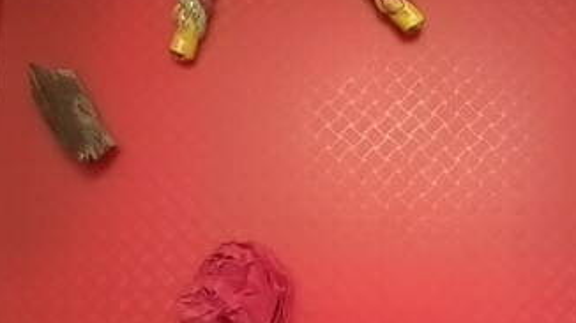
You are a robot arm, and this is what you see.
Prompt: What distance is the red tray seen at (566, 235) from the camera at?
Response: 29.0 cm

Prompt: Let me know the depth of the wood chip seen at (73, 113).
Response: 28.6 cm

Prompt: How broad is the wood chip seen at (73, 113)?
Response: 2.5 cm

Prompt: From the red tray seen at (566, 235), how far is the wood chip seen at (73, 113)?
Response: 25.4 cm

